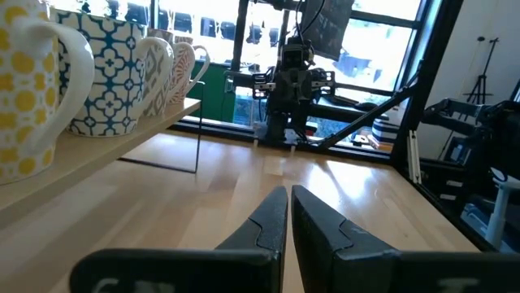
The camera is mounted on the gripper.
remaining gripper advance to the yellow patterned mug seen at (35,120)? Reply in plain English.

The gripper's remaining advance to be level with the yellow patterned mug seen at (35,120) is 6 cm.

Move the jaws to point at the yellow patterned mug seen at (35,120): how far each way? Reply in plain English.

The horizontal and vertical correction to target the yellow patterned mug seen at (35,120) is 15 cm left and 2 cm up.

